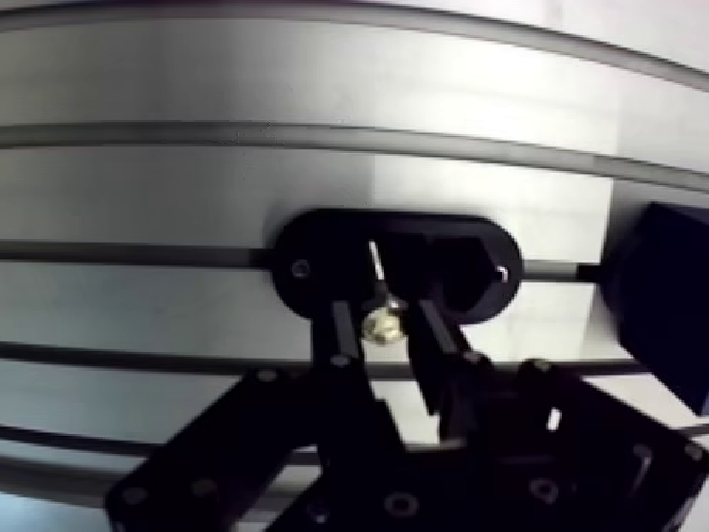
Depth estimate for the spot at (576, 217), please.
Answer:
23 cm
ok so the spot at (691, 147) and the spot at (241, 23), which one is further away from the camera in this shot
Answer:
The spot at (691, 147)
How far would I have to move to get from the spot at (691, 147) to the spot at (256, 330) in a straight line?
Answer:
23 cm
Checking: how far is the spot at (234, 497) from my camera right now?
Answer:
10 cm
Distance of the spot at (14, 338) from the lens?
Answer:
21 cm
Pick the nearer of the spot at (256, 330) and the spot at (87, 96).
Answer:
The spot at (87, 96)
